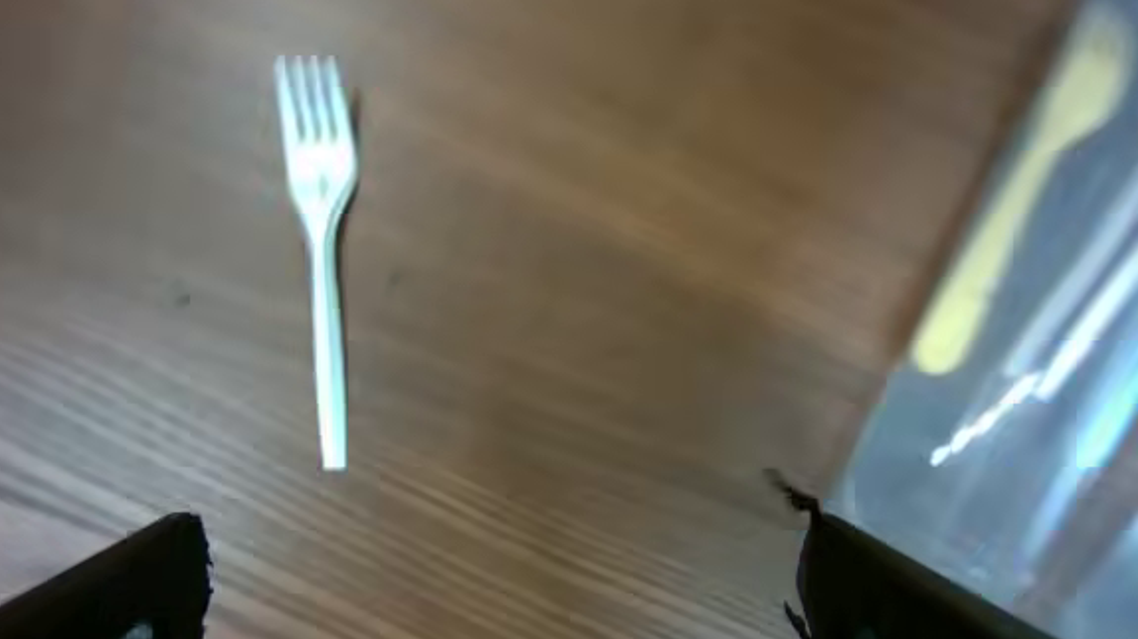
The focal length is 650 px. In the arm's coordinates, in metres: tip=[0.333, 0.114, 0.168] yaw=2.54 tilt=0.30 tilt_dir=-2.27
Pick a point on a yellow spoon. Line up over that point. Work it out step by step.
Yellow spoon: pixel (1089, 82)
Going straight down, the gripper lands at: (494, 328)
Offset right in the image ≈ 0.253 m
Offset up in the image ≈ 0.108 m
Image right, in the arm's axes = (cos(yaw), sin(yaw)) = (cos(2.54), sin(2.54)) = (-0.824, 0.566)
Image up, in the arm's axes = (-sin(yaw), cos(yaw)) = (-0.566, -0.824)
Move = offset right · image right + offset up · image up = 0.253 · (-0.824, 0.566) + 0.108 · (-0.566, -0.824) = (-0.270, 0.054) m
Target = tip + move = (0.333, 0.114) + (-0.270, 0.054) = (0.063, 0.168) m
Length of the move = √((-0.270)² + 0.054²) = 0.275 m
Lined up to begin with (within 0.02 m)? 0.275 ≥ 0.02, so no
